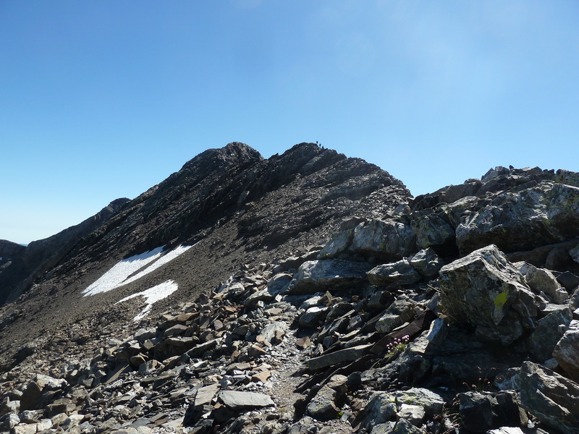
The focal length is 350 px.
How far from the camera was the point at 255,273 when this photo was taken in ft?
71.1

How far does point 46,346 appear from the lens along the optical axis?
75.3ft

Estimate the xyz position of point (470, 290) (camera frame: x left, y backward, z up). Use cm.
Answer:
(-352, -685, -143)

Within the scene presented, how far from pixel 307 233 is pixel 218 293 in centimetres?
1094

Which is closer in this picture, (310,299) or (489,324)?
(489,324)

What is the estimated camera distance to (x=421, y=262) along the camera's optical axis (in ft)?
38.4

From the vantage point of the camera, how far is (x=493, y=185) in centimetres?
1500

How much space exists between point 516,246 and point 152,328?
50.4 feet

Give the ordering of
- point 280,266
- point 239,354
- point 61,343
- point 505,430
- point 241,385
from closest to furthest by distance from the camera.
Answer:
point 505,430 < point 241,385 < point 239,354 < point 280,266 < point 61,343

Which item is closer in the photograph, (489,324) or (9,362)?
(489,324)

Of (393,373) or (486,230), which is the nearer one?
(393,373)

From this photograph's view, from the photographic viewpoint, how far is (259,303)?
15570 mm

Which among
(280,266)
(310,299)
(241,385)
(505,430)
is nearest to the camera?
(505,430)

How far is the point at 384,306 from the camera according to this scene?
33.7 ft

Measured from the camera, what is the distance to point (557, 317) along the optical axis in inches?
241

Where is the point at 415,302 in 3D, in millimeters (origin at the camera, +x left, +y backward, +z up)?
(-3340, -9320, -2268)

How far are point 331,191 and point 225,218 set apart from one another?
1621 cm

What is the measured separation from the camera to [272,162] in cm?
5384

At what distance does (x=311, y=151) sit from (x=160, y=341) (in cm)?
4003

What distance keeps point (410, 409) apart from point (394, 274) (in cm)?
672

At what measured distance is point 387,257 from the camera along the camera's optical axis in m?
14.5

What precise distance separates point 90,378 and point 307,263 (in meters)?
10.1

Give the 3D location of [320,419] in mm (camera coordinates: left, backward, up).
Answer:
(-574, -6582, -3777)
